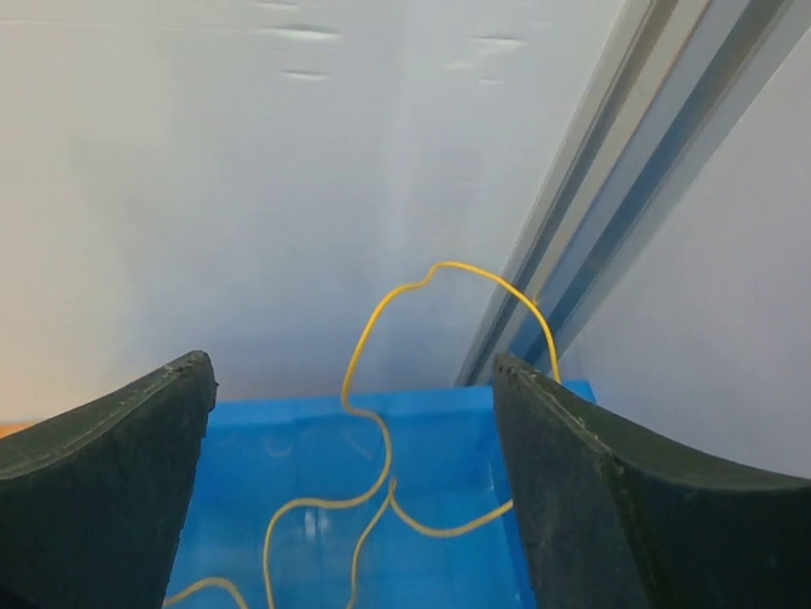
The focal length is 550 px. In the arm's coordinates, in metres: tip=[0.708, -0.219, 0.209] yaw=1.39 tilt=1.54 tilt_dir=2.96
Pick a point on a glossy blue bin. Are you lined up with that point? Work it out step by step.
Glossy blue bin: pixel (287, 449)
Spot straight below the gripper: (327, 540)
Error right in the image ≈ -0.021 m
Error up in the image ≈ 0.016 m
Image right, in the arm's axes = (cos(yaw), sin(yaw)) = (cos(1.39), sin(1.39)) = (0.180, 0.984)
Image up, in the arm's axes = (-sin(yaw), cos(yaw)) = (-0.984, 0.180)
Move = error right × image right + error up × image up = -0.021 × (0.180, 0.984) + 0.016 × (-0.984, 0.180) = (-0.020, -0.018) m
New position = tip + move = (0.708, -0.219) + (-0.020, -0.018) = (0.688, -0.237) m
Distance to move = √((-0.020)² + (-0.018)²) = 0.027 m
Lined up (within 0.02 m)? 0.027 ≥ 0.02, so no
